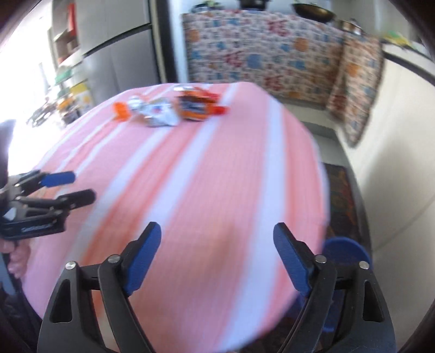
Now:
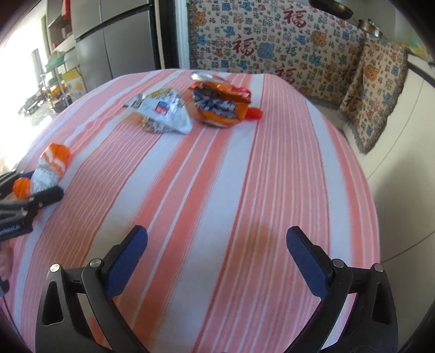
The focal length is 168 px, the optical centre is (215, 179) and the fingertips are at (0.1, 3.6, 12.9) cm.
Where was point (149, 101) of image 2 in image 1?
[148, 106]
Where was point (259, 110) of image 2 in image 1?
[223, 108]
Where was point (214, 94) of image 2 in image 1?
[193, 99]
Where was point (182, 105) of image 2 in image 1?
[172, 108]
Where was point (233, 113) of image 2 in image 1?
[205, 110]
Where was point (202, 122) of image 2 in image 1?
[185, 118]
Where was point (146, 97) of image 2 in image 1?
[146, 104]
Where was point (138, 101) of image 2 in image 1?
[140, 106]
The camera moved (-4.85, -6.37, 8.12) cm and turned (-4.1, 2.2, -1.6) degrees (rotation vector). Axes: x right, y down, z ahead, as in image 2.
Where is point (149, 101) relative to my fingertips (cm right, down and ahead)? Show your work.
Match in image 1: (148, 106)
Lens distortion: too large to triangulate
Depth ≈ 17.4 cm
Right of the camera ≈ -7.9 cm
Down from the camera ≈ -9.3 cm
From the fingertips = (right, down, depth) - fingertips = (-7.9, -9.3, 17.4) - (0.1, 3.6, 12.9) = (-8.0, -12.9, 4.5) cm
Between the fingers? no
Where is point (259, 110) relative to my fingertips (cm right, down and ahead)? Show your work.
Match in image 1: (223, 108)
Lens distortion: too large to triangulate
Depth ≈ 21.0 cm
Right of the camera ≈ 5.9 cm
Down from the camera ≈ -9.4 cm
From the fingertips = (right, down, depth) - fingertips = (5.9, -9.4, 21.0) - (0.1, 3.6, 12.9) = (5.8, -13.0, 8.1) cm
Between the fingers? no
